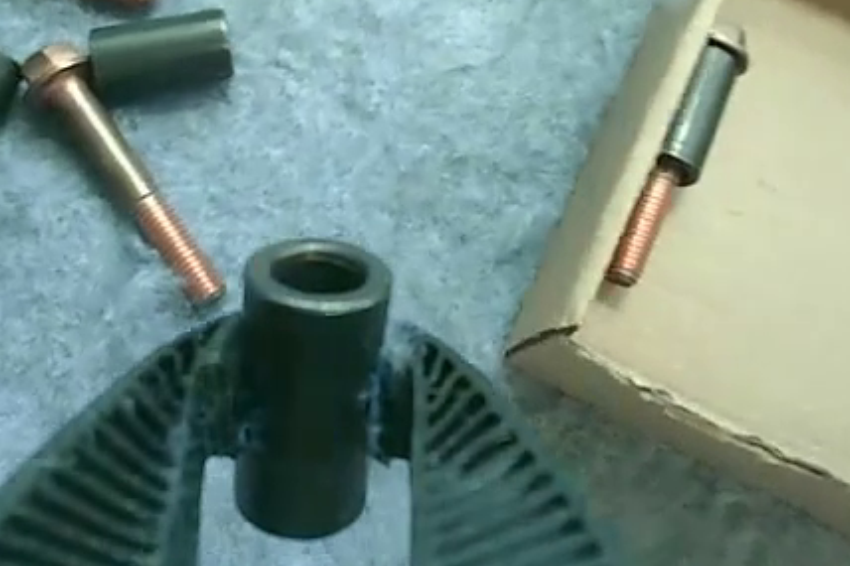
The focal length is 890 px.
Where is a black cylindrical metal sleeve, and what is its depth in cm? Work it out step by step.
Pixel: (318, 469)
Opposite edges: (286, 537), (321, 241)
Size in pixels = √((321 − 286)² + (537 − 241)²) = 298 px
Physical size ≈ 4.0 cm
Distance = focal length × physical size / size in pixels = 890 × 4.0 / 298 = 11.9 cm
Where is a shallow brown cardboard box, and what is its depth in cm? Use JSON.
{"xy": [791, 342], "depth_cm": 22.6}
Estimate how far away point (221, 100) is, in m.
0.24
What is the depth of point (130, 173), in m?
0.22
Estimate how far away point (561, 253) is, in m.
0.21
